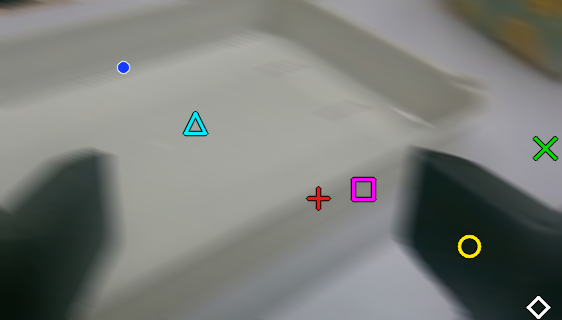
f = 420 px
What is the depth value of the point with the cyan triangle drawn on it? 10.1 in
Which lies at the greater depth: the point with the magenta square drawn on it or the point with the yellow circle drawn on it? the point with the magenta square drawn on it
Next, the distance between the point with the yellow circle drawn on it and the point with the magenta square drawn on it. 4.4 in
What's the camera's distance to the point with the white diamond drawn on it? 3.1 in
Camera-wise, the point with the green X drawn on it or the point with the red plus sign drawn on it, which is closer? the point with the red plus sign drawn on it
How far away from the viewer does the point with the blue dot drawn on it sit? 11.4 in
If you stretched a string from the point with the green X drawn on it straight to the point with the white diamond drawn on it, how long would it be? 9.3 in
